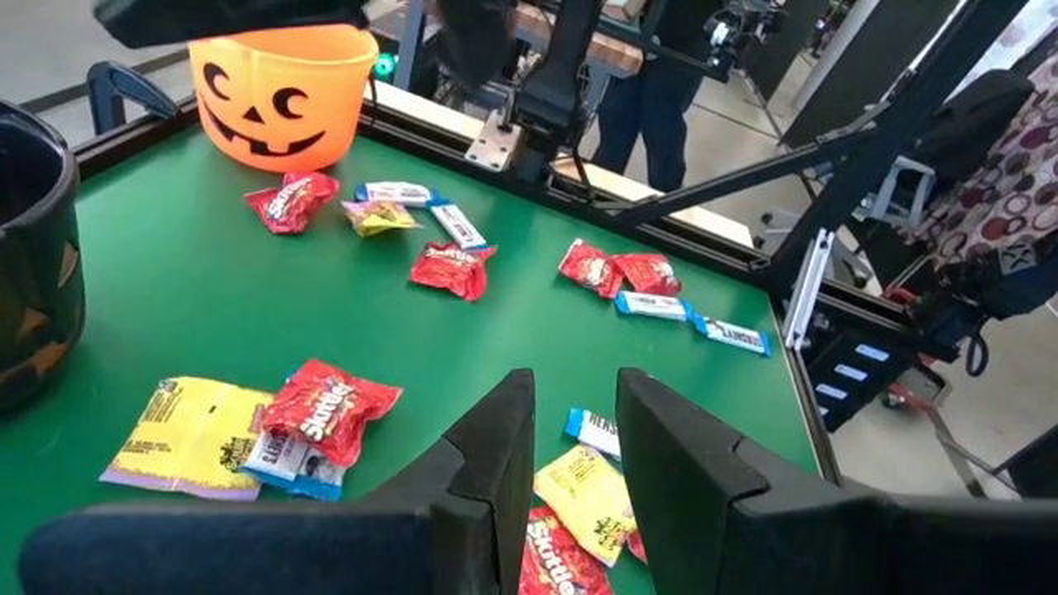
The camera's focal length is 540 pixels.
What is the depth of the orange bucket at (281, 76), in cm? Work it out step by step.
True size ≈ 15.4 cm
Edges: (199, 108), (362, 94)
Size in the image = √((362 − 199)² + (108 − 94)²) = 164 px
Distance = focal length × true size / size in the image = 540 × 15.4 / 164 = 50.7 cm
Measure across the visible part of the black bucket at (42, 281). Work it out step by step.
True size ≈ 15.3 cm
Edges: (42, 121), (42, 387)
Size in the image = 387 − 121 = 266 px
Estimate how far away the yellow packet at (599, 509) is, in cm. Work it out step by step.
True size ≈ 7.2 cm
Edges: (557, 460), (625, 538)
Size in the image = √((625 − 557)² + (538 − 460)²) = 103 px
Distance = focal length × true size / size in the image = 540 × 7.2 / 103 = 37.7 cm
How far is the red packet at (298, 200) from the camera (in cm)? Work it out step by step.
True size ≈ 8.0 cm
Edges: (261, 220), (338, 180)
Size in the image = √((338 − 261)² + (220 − 180)²) = 87 px
Distance = focal length × true size / size in the image = 540 × 8.0 / 87 = 49.7 cm
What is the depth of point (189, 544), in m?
0.04
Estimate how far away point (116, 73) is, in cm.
53.7
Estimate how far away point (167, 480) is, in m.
0.31
